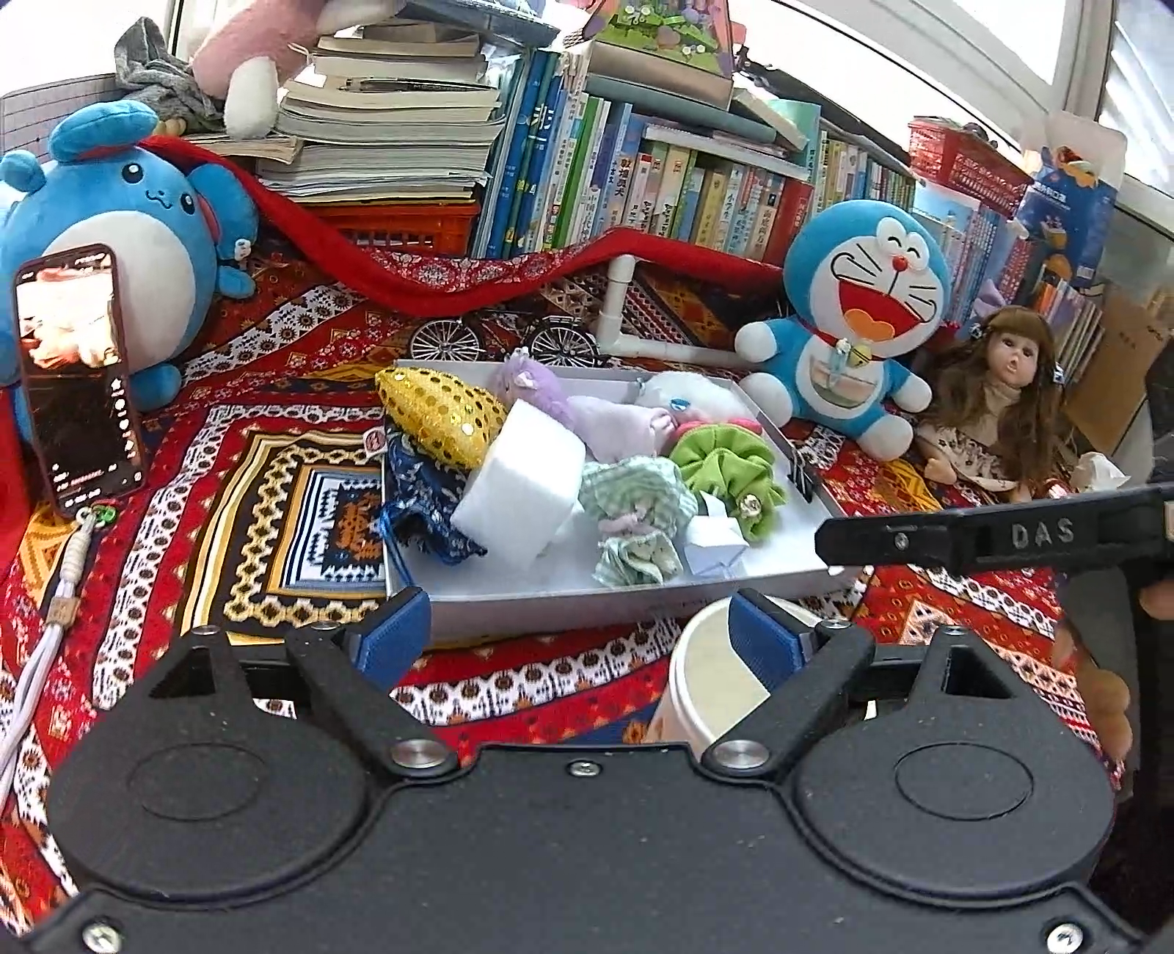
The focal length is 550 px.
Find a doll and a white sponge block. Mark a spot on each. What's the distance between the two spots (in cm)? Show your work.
Doll: at (988, 425), depth ≈ 50.5 cm
White sponge block: at (523, 492), depth ≈ 26.2 cm
Gap across the image ≈ 50.0 cm
Depth gap = 50.5 - 26.2 = 24.3 cm
Total distance = √(gap across the image² + depth gap²) = √(50.0² + 24.3²) = 55.6 cm
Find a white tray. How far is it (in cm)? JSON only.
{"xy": [511, 610], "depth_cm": 25.2}
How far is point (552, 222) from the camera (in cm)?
50.1
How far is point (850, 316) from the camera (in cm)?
44.4
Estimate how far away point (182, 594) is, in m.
0.229
